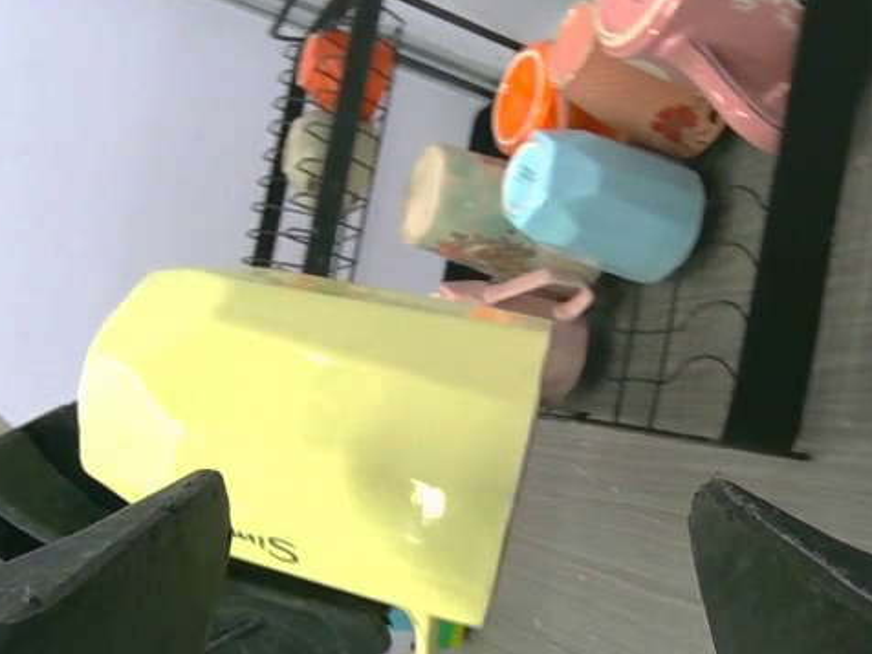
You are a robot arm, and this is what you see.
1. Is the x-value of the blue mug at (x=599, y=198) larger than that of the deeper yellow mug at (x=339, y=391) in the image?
yes
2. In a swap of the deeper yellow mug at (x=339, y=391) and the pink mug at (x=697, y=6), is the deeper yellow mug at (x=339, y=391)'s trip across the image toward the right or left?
right
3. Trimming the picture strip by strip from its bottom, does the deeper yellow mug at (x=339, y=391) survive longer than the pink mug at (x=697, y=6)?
no
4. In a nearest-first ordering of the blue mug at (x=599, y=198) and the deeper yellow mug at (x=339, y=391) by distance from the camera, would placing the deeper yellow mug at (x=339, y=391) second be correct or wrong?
wrong
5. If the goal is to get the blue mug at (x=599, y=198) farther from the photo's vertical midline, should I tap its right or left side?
left
